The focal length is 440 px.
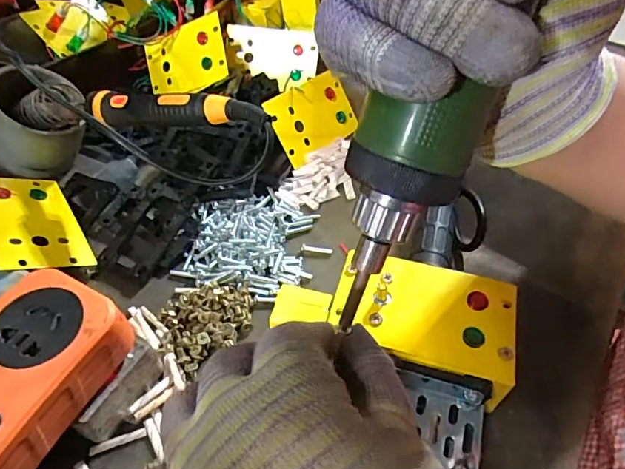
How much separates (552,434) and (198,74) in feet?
1.321

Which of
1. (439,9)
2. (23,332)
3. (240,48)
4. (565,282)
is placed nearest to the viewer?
(439,9)

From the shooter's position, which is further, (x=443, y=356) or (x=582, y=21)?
(x=443, y=356)

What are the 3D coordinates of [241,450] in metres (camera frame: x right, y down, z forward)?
(-0.020, 0.061, 0.123)

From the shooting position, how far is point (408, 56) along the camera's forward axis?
12.1 cm

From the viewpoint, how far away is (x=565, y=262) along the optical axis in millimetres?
312

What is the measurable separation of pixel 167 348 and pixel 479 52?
0.230 m

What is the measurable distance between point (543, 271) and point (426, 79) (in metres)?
0.238

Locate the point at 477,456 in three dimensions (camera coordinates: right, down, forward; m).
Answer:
(0.078, 0.106, 0.206)

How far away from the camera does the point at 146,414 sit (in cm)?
23.8

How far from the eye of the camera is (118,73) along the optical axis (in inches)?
17.48

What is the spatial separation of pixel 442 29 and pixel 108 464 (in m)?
0.248

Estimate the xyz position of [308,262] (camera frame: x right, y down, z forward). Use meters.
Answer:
(-0.003, 0.021, 0.320)

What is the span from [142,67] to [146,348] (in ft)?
1.069

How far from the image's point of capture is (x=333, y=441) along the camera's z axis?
117 millimetres

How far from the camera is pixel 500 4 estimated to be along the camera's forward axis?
11.3 cm

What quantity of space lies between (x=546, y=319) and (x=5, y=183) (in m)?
0.383

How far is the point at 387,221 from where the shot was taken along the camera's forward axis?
160mm

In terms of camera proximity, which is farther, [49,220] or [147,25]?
[147,25]

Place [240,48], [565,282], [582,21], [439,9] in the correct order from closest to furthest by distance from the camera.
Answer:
[439,9]
[582,21]
[565,282]
[240,48]

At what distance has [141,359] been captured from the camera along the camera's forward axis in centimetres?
23.6

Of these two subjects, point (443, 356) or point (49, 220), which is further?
point (49, 220)

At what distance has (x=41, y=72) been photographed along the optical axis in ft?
1.112
